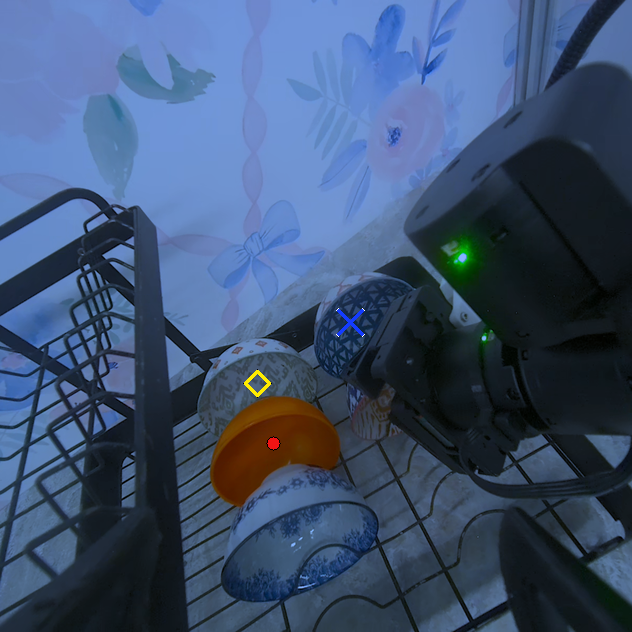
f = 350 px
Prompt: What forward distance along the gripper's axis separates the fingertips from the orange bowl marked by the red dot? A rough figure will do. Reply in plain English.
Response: The forward distance from the fingertips along the approach axis to the orange bowl marked by the red dot is 16 cm.

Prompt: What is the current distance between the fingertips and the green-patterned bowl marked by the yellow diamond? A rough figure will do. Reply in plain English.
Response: The gap from the gripper tips to the green-patterned bowl marked by the yellow diamond is around 24 cm.

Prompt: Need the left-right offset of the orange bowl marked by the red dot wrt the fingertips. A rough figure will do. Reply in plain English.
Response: The horizontal offset in the image from the tool tip to the orange bowl marked by the red dot is 4 cm to the left.

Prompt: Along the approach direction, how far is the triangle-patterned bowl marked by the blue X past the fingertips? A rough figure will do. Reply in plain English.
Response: Ignoring sideways offset, the triangle-patterned bowl marked by the blue X is ahead of the fingertips along the gripper's pointing direction by 22 cm.

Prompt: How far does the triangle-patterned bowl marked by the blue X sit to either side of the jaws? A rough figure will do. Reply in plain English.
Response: The horizontal offset in the image from the tool tip to the triangle-patterned bowl marked by the blue X is 2 cm to the right.

